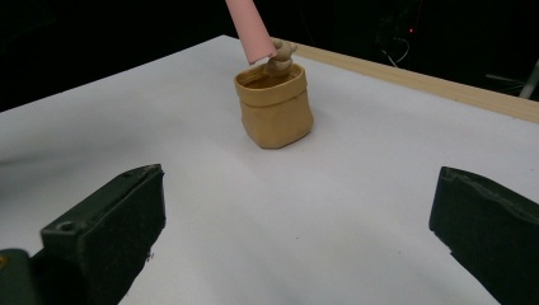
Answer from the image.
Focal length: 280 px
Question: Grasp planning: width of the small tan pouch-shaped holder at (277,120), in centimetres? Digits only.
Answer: 7.2

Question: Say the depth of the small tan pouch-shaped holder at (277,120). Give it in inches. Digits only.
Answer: 11.6

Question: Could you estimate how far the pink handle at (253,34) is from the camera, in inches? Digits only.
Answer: 10.2

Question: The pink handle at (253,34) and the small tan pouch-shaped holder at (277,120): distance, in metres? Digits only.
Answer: 0.087

